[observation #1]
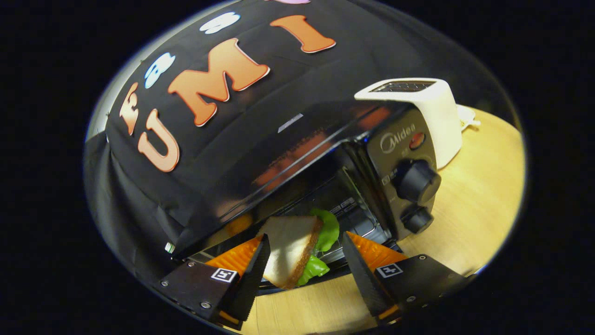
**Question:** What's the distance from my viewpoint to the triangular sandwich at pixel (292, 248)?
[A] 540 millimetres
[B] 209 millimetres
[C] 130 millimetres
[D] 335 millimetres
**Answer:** C

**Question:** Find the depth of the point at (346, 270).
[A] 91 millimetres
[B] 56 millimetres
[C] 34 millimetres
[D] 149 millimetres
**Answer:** D

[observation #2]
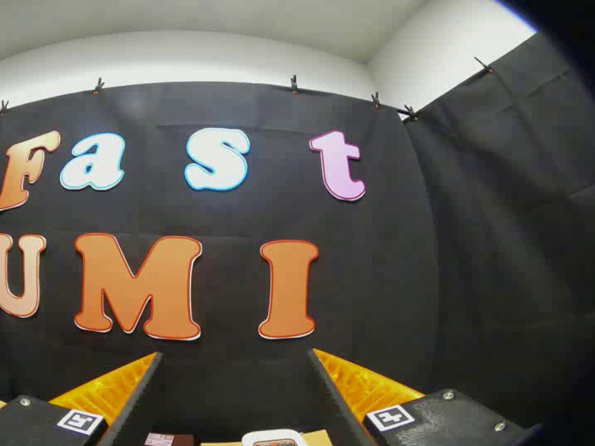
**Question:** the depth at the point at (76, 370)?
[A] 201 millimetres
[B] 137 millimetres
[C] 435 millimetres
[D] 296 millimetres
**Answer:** C

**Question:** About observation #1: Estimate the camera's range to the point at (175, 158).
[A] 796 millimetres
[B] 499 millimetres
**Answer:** B

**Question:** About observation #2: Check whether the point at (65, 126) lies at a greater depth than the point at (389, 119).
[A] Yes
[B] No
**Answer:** B

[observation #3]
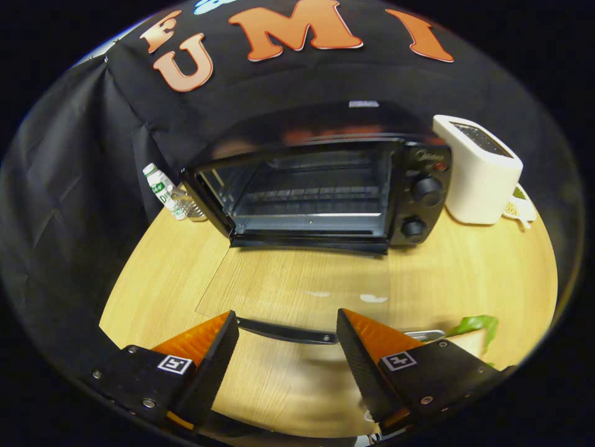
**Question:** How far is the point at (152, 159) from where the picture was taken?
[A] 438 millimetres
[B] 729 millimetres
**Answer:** B

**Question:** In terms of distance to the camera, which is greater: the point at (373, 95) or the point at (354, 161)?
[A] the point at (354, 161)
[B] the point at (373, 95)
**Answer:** B

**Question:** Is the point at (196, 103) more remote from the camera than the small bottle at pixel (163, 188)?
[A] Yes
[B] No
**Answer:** A

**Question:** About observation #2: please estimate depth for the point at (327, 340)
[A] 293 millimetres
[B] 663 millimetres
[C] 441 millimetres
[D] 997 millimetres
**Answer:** B

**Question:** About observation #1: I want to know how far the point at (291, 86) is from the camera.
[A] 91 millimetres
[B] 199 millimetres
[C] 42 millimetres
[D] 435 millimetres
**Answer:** D

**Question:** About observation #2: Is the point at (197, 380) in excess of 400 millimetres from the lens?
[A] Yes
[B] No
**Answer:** A

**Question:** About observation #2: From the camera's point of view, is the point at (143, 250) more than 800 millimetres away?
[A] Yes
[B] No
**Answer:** B

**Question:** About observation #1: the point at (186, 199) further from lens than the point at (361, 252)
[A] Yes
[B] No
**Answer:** A

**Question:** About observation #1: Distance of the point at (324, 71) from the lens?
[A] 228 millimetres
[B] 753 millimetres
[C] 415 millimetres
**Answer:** C

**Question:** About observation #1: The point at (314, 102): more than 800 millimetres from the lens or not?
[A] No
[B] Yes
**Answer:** A

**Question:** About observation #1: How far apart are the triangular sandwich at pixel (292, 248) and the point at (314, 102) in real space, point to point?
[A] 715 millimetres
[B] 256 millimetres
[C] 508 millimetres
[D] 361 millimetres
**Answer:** C

